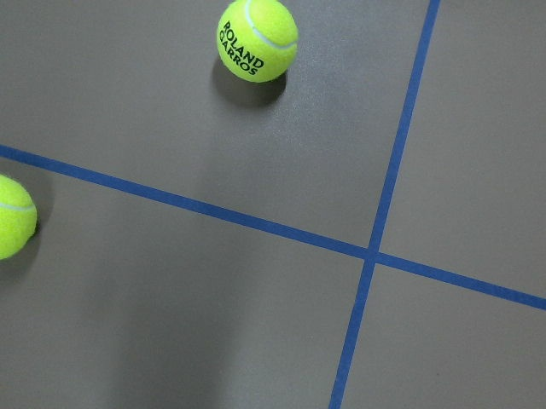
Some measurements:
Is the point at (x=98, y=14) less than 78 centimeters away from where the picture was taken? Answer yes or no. Yes.
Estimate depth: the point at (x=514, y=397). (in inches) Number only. 13.7
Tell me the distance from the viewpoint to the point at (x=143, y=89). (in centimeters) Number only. 35.7
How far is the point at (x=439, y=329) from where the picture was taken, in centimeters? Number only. 35.1
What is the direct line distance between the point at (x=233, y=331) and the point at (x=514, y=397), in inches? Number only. 10.1
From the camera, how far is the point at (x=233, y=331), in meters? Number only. 0.339
